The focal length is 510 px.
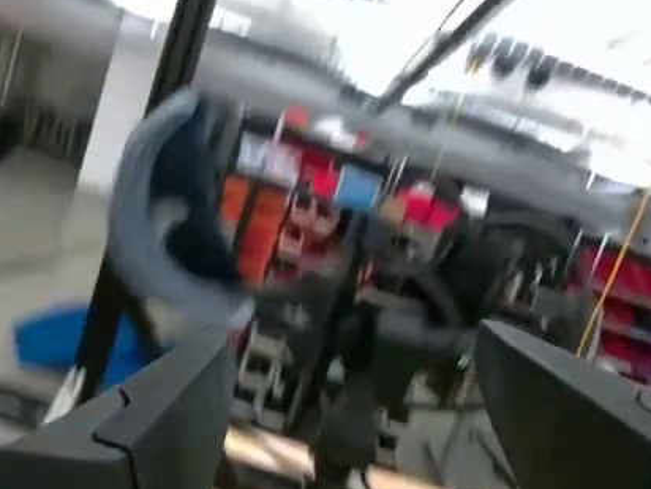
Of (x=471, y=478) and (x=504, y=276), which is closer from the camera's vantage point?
(x=504, y=276)

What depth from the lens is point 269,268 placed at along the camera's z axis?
9.131 ft

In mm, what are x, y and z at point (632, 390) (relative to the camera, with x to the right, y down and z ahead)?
(44, 21, 74)

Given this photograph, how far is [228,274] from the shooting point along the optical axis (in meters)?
0.377

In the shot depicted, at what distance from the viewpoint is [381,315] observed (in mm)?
413

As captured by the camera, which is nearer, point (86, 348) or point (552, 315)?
point (86, 348)

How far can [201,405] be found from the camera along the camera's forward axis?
0.261ft

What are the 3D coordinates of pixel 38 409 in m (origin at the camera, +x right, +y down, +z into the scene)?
(-0.417, 0.239, 0.712)

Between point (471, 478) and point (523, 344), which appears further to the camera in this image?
point (471, 478)

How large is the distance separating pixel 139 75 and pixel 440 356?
553.6cm

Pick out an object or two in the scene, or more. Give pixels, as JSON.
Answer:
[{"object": "hat", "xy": [168, 204]}]

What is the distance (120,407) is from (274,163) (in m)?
3.040

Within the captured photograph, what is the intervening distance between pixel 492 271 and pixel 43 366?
104.85 inches

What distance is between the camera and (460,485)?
286.7 cm

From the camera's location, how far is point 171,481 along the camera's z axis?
6.8cm

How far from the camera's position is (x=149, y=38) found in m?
5.155

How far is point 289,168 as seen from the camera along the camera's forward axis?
3058 mm

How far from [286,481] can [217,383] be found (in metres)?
0.744
